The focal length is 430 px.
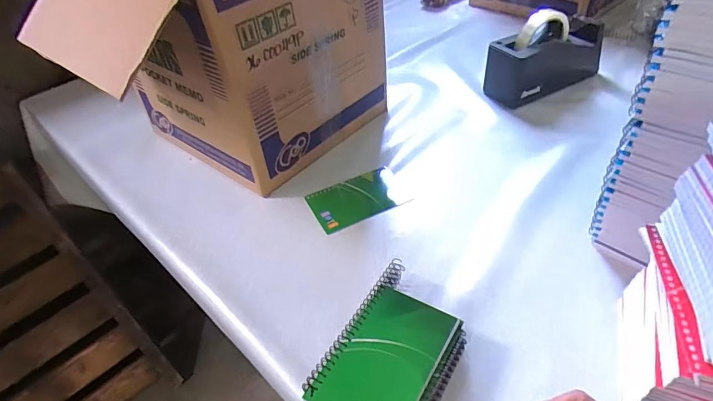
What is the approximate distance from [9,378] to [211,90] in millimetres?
979

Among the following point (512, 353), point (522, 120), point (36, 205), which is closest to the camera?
point (512, 353)

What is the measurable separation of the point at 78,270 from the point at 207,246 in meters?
0.694

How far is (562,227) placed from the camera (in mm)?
513

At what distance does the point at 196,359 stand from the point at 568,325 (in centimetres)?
114.5

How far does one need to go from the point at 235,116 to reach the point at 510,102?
0.430 meters

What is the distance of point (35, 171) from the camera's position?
0.935 meters

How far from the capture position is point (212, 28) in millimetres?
442

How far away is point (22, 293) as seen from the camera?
97.9cm

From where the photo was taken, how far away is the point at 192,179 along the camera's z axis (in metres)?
0.640

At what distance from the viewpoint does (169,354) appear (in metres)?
1.266

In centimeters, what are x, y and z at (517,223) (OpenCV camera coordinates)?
(19.7, 2.8, 52.6)

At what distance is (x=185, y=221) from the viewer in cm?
55.8

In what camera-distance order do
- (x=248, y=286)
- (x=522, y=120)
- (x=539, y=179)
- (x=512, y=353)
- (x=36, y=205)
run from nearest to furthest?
(x=512, y=353) → (x=248, y=286) → (x=539, y=179) → (x=522, y=120) → (x=36, y=205)

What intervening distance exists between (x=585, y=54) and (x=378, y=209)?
0.462 m

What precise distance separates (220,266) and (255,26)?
0.904ft

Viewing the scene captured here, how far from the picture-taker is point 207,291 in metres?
0.483

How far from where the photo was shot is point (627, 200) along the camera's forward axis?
432mm

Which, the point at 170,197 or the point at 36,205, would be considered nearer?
the point at 170,197

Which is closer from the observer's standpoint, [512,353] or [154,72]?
[512,353]

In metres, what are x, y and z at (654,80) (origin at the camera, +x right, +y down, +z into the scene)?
(0.250, -0.101, 0.361)

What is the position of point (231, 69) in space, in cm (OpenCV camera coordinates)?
(-13.6, -14.4, 47.1)
